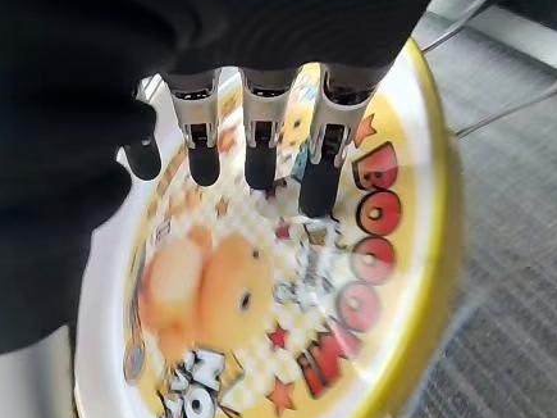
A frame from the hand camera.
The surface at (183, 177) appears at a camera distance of 7.8in.
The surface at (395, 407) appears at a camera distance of 3.5in.
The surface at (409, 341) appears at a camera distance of 3.6in.
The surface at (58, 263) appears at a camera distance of 2.2in.
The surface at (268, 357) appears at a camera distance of 4.5in.
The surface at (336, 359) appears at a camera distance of 4.0in.
